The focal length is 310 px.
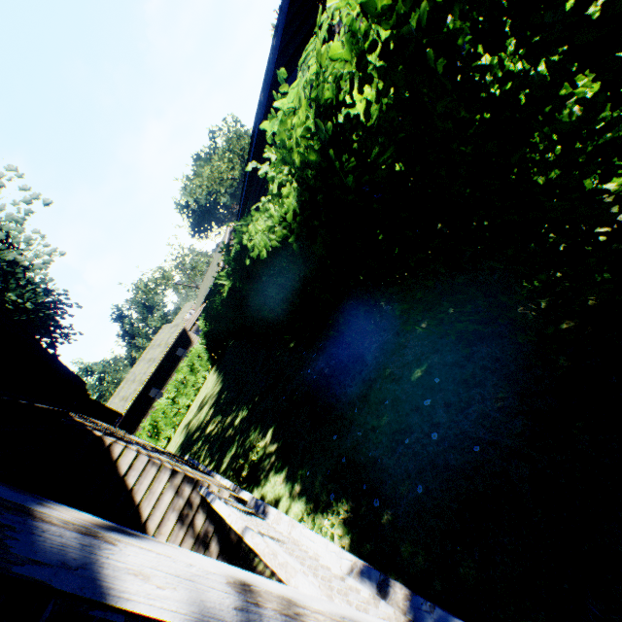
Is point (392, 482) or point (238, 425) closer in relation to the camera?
point (392, 482)

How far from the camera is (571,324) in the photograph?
281 cm

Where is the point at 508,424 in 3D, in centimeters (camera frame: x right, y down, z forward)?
(178, 102, 279)

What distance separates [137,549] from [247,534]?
92.5 inches

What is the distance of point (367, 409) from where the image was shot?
470 centimetres

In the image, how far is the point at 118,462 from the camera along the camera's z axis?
527 cm

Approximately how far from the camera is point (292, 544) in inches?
144

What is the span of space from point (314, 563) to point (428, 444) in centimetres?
171

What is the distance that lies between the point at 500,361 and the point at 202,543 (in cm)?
571

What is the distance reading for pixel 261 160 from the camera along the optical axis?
13523mm

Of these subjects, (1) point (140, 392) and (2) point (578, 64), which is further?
(1) point (140, 392)

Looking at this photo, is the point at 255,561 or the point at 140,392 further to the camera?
the point at 140,392

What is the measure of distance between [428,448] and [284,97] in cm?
351

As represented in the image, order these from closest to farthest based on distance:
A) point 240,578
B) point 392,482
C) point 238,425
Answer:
point 240,578 < point 392,482 < point 238,425

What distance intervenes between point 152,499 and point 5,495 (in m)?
5.11

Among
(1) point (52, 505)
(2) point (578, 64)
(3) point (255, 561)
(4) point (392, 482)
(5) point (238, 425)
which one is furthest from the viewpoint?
(5) point (238, 425)

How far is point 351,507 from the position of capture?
3.86 meters

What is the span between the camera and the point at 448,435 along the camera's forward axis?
10.7 ft

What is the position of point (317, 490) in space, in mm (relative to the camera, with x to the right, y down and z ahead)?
(95, 2689, 4664)

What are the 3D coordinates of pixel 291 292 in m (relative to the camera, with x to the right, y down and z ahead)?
(-0.36, -0.34, 5.58)

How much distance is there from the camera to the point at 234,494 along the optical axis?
6.06 m

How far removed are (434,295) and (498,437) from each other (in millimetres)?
1507

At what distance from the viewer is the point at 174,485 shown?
5531 millimetres
